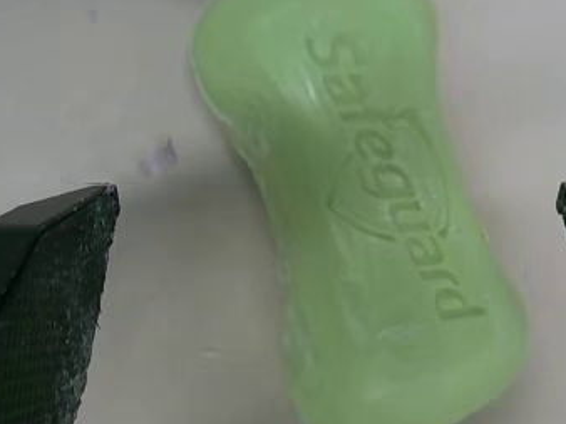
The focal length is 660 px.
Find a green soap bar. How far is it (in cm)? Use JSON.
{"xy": [357, 201], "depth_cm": 11.8}
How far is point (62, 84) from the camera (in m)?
0.122
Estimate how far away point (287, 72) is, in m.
0.124
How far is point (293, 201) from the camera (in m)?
0.118
